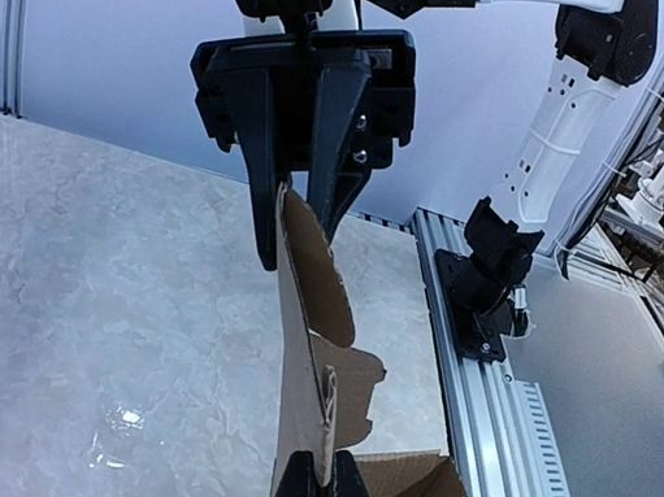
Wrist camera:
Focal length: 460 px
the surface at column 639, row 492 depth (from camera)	41.7cm
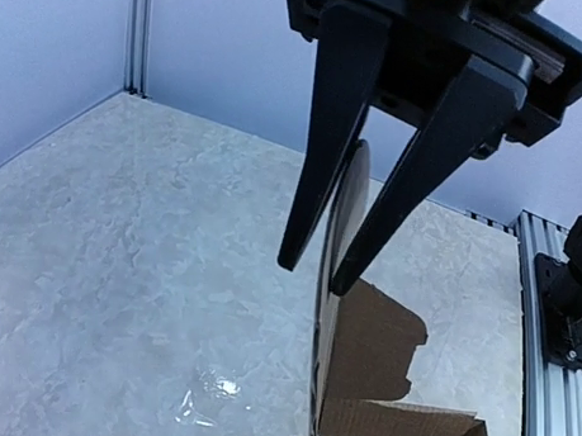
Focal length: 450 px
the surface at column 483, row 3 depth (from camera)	11.1cm
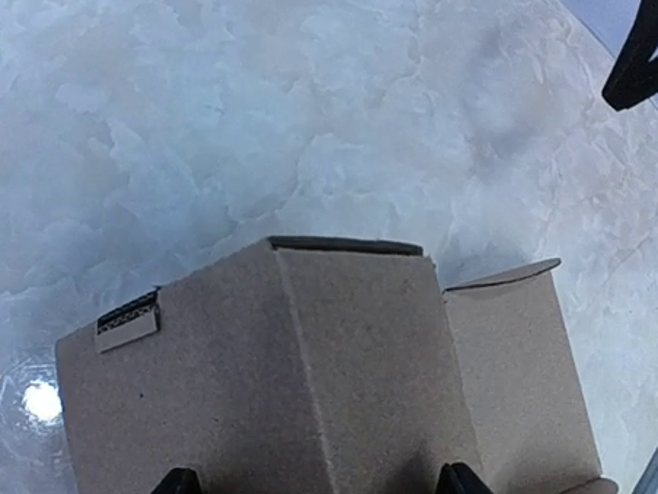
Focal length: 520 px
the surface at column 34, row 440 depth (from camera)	16.2cm
